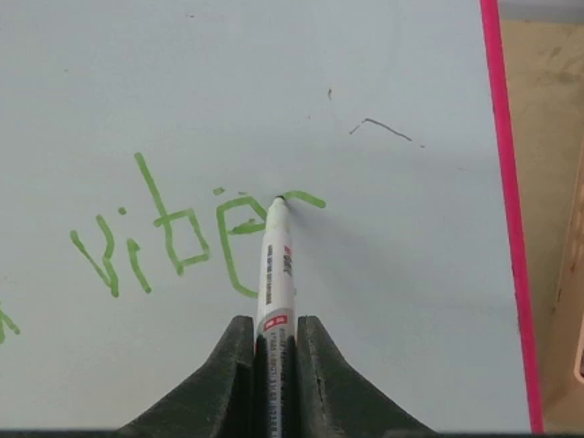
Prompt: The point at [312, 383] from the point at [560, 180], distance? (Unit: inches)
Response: 13.9 in.

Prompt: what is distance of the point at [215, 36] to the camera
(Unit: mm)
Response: 195 mm.

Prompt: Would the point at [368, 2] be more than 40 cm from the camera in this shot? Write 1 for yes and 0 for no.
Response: 0

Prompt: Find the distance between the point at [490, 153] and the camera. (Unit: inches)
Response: 8.2 in.

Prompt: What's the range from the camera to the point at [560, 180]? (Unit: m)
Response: 0.398 m.

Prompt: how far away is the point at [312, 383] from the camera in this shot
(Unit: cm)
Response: 9.7 cm.

